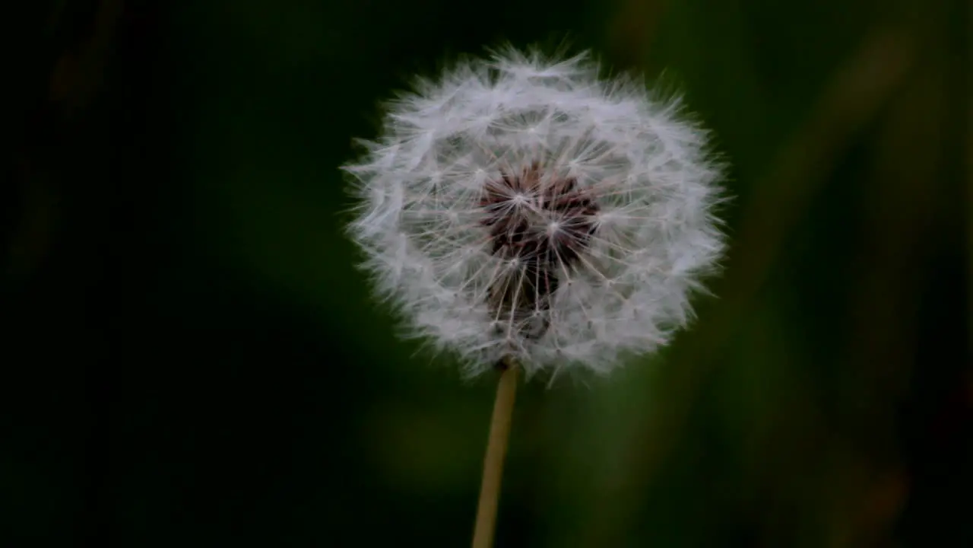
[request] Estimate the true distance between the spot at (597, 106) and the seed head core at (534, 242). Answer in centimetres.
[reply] Approx. 2.4 cm.
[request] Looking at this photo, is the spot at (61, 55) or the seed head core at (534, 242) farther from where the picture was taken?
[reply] The spot at (61, 55).
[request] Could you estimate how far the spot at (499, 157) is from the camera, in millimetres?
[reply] Approx. 156 mm.
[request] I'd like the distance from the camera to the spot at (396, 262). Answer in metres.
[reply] Approx. 0.159 m.
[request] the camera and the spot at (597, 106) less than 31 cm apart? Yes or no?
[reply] Yes.
